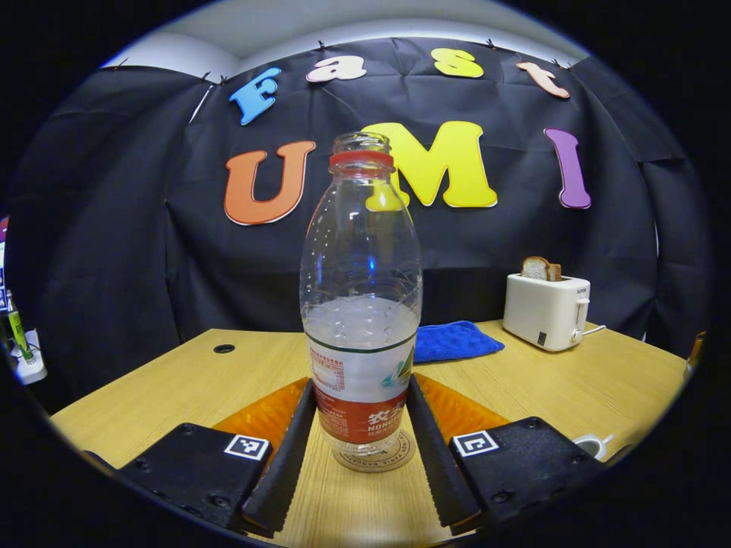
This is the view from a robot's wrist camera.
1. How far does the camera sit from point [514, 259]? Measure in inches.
20.2 in
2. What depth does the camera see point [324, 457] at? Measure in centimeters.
16.9 cm
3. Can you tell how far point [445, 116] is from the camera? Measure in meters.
0.521 m
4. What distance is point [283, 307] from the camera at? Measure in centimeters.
58.4 cm
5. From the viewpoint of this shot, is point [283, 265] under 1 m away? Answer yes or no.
yes
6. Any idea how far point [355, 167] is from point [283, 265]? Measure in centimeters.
51.2 cm
